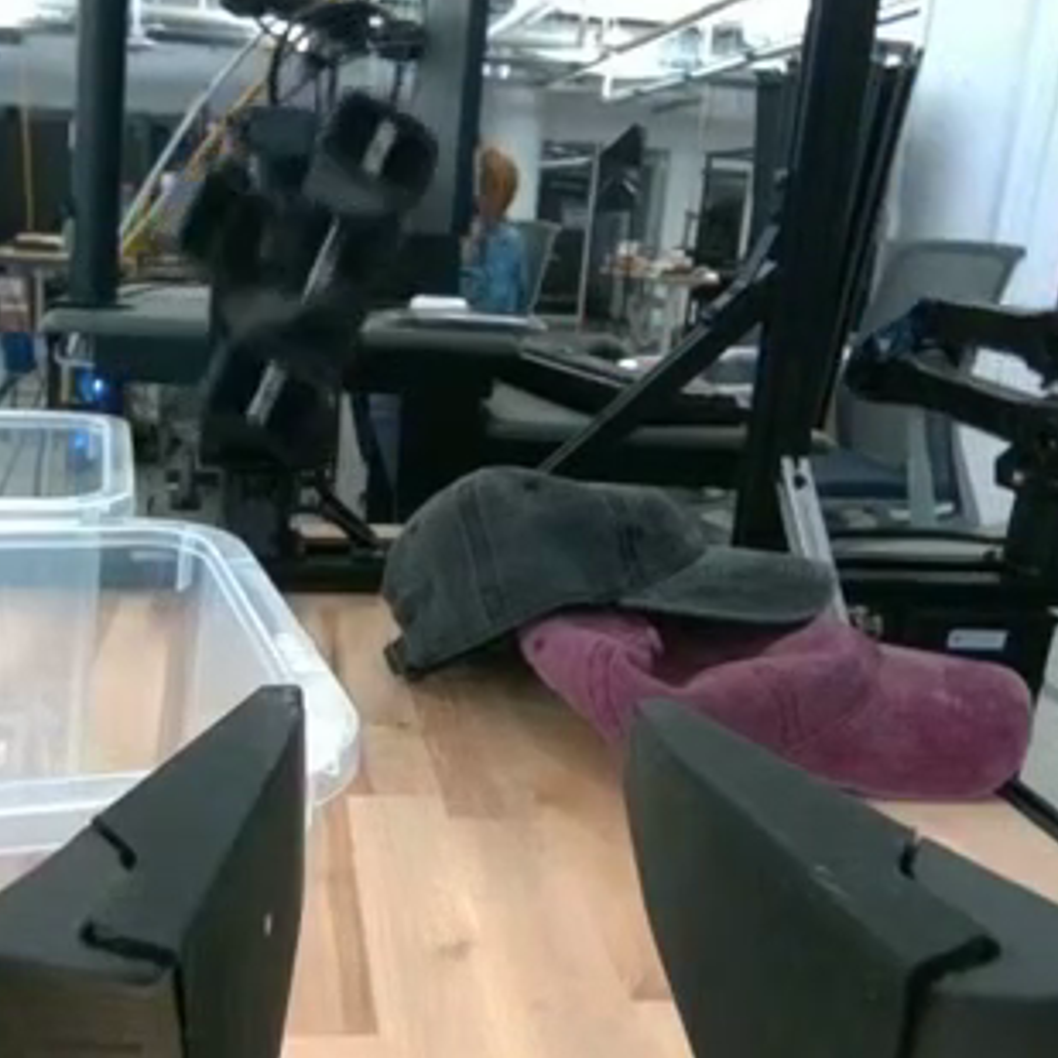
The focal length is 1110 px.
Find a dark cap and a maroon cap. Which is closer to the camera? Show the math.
Dark cap: at (587, 552), depth ≈ 53.0 cm
Maroon cap: at (891, 720), depth ≈ 47.9 cm
Comparison: 47.9 < 53.0
Closer: maroon cap
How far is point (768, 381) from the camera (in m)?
0.715
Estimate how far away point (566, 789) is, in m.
0.475
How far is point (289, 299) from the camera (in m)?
0.561
